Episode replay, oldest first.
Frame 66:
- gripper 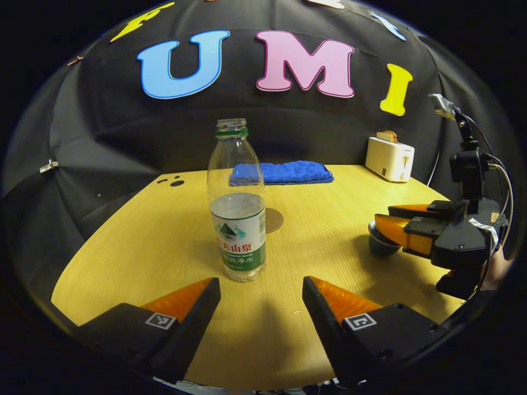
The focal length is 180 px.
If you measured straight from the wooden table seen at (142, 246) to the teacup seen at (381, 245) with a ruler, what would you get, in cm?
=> Around 43.4 centimetres, point to point.
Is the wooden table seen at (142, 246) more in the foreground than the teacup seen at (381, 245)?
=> No.
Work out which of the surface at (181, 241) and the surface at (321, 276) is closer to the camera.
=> The closer one is the surface at (321, 276).
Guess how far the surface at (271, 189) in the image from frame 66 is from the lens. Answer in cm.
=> I'd say 49.5 centimetres.
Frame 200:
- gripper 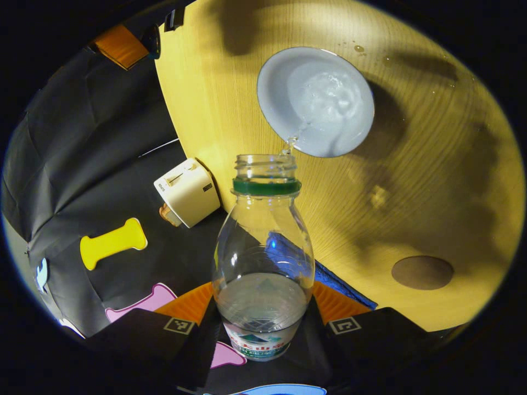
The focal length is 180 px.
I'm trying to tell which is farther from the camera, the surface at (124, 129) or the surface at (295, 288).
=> The surface at (124, 129) is deeper.
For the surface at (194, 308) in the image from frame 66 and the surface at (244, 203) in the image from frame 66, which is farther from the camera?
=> That would be the surface at (244, 203) in the image from frame 66.
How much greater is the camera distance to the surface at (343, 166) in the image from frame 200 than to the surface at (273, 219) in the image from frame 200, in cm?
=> Close to 8.6 centimetres.
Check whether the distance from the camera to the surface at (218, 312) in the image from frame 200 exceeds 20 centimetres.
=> No.
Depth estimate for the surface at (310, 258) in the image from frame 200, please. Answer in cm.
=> It's 8.7 centimetres away.
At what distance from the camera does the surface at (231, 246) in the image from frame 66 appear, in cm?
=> Its depth is about 19.0 centimetres.
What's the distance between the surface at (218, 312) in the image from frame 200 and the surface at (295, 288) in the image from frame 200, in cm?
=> It comes to 5.0 centimetres.
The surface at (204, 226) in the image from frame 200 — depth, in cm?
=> It's roughly 57.3 centimetres from the lens.
